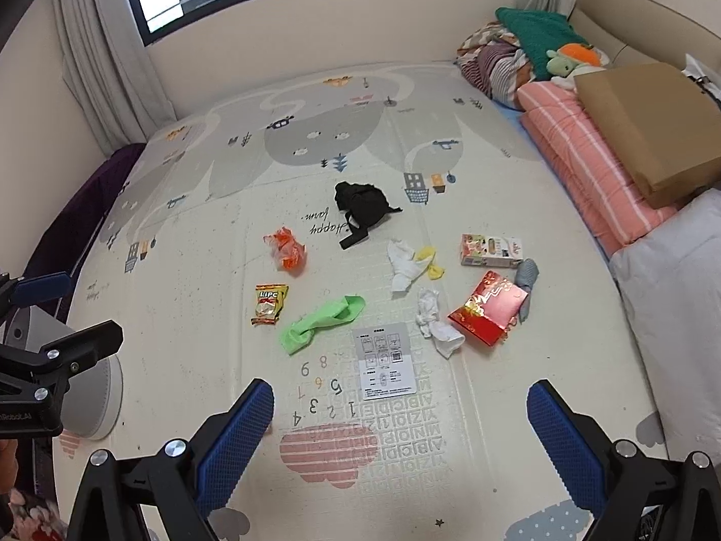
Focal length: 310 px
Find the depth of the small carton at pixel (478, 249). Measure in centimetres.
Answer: 56.5
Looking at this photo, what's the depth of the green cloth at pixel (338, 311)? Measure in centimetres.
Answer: 52.2
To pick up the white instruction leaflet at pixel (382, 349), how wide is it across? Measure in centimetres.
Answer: 8.8
